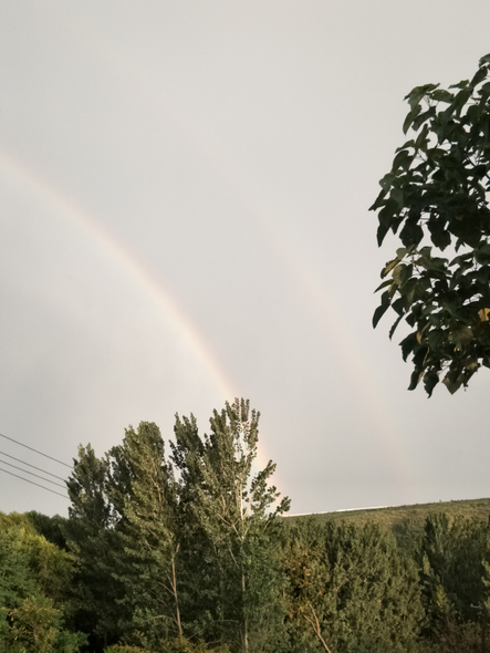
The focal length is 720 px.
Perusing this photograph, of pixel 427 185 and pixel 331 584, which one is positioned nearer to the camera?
pixel 427 185

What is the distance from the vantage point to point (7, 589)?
26204mm

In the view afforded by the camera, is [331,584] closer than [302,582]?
No

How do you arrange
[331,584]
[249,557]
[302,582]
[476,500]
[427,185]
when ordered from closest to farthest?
[427,185], [302,582], [249,557], [331,584], [476,500]

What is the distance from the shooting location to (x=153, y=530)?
80.8 feet

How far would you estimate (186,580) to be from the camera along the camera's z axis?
24.5m

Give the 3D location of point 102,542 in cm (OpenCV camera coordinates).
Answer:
(-584, 885, 2905)

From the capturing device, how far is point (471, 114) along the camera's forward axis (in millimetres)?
4475

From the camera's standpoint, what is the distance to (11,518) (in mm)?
37199

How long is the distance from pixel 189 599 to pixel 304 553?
19.4 metres

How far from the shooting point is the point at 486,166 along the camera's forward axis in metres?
4.79

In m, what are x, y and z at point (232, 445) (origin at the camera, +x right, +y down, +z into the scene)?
(-0.40, 3.87, 23.36)

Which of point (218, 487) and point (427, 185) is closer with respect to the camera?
point (427, 185)

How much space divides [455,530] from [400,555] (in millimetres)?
4962

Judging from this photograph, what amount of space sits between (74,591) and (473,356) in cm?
2797

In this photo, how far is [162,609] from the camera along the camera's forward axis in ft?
79.8

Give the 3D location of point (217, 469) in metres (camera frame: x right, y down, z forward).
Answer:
(-0.93, 4.80, 24.05)

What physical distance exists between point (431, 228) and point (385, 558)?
2456 centimetres

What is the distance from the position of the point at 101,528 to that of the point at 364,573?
432 inches

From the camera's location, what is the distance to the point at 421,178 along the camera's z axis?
469 centimetres

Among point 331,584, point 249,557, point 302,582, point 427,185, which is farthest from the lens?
point 331,584

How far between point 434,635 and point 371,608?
464 cm

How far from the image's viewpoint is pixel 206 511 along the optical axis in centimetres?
2319
